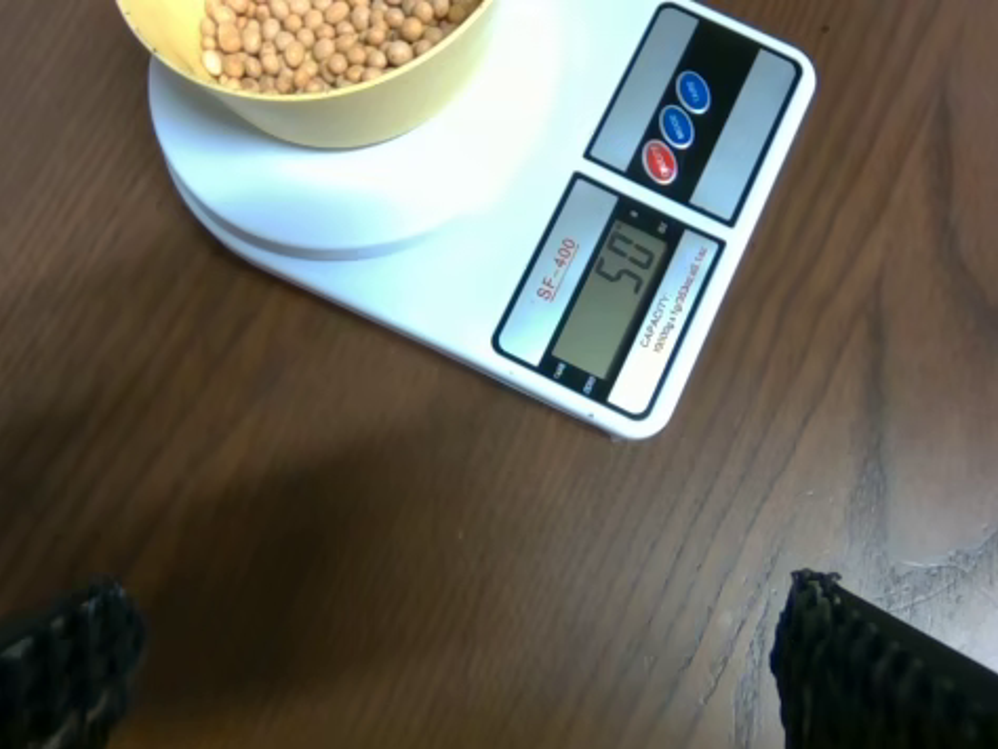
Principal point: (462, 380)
1. where is the display relative to the camera? answer as x, y, z in mm, using x forward, y left, z up.
(223, -51, 34)
